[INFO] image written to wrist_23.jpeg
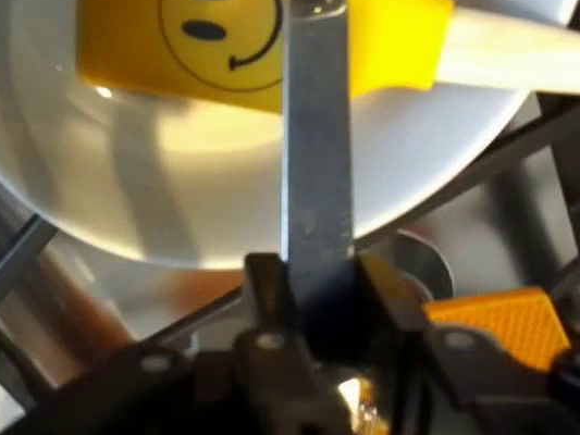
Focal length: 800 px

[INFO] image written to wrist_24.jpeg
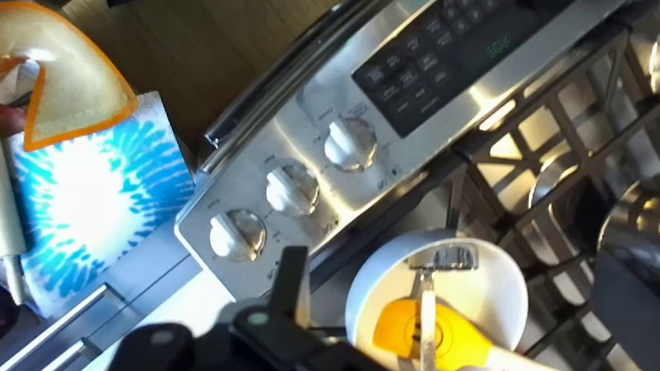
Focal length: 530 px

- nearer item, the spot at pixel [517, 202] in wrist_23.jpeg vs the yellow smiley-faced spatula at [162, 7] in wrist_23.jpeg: yellow smiley-faced spatula at [162, 7] in wrist_23.jpeg
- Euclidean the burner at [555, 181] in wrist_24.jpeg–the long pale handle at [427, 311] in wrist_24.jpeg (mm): 221
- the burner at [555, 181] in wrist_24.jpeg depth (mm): 590
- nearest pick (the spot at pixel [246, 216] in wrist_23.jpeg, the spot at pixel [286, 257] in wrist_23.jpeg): spot at pixel [286, 257] in wrist_23.jpeg
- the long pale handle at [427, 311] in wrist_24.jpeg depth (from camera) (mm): 505
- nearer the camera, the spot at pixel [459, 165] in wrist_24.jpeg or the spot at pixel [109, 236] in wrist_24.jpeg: spot at pixel [459, 165] in wrist_24.jpeg
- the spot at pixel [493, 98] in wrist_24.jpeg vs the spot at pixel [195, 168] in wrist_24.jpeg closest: spot at pixel [493, 98] in wrist_24.jpeg
